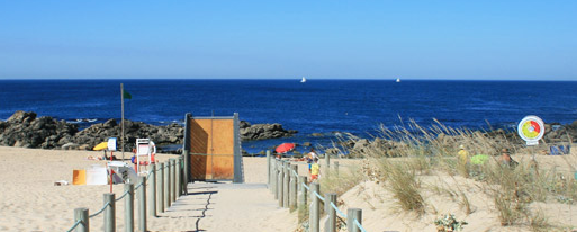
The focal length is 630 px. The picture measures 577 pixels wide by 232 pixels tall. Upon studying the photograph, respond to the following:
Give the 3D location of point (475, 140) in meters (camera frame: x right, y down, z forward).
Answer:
(2.59, 0.34, 9.01)

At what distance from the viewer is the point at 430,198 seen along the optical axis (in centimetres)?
739

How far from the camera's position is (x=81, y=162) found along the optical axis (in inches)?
985

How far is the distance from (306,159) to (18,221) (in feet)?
44.7

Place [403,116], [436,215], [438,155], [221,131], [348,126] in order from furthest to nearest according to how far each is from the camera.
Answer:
[403,116]
[348,126]
[221,131]
[438,155]
[436,215]

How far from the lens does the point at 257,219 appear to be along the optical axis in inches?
419

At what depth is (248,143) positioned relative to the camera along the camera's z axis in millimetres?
39795

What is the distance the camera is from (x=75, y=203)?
12.7 meters

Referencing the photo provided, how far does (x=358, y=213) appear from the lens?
531 centimetres

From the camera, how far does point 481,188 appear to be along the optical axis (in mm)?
7061

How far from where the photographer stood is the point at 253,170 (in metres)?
22.9

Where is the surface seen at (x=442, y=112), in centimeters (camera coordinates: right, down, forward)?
(1643, -39, 6900)

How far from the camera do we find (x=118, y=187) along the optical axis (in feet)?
53.2

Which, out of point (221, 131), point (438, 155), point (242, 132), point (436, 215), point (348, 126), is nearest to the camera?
point (436, 215)

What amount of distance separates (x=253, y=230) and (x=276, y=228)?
1.27 feet

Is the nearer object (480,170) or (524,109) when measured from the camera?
(480,170)

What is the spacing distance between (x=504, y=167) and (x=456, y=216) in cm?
100

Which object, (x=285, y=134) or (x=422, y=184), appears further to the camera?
(x=285, y=134)

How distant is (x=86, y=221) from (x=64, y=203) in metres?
7.77

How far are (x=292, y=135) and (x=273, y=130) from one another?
5.08ft

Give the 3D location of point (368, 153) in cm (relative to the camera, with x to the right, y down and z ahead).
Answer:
(117, 56, 943)

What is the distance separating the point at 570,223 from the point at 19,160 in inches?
944

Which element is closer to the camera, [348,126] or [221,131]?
[221,131]
